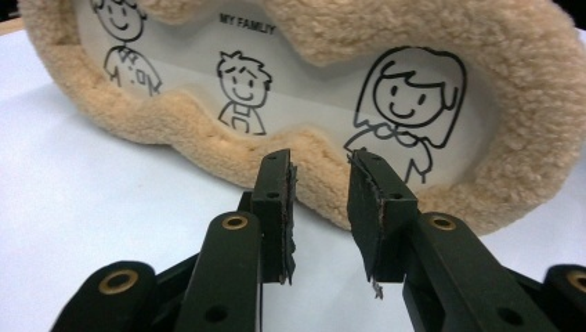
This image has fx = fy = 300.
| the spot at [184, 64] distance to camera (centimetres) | 17.5 |
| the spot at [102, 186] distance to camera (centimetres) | 18.9 |
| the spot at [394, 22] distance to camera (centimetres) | 10.7 |
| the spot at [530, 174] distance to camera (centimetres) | 11.4 |
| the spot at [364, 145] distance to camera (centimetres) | 15.6 |
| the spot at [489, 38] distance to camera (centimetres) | 9.8 |
